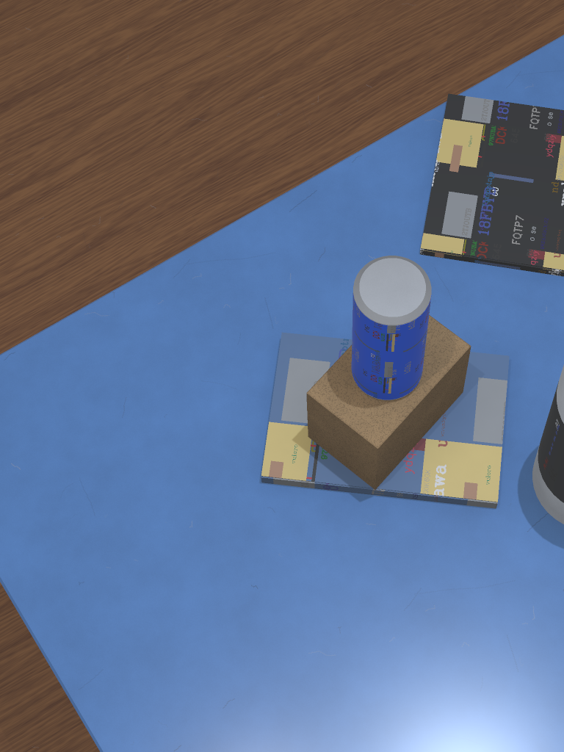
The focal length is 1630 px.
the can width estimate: 5cm.
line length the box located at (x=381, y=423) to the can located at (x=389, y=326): 13cm.
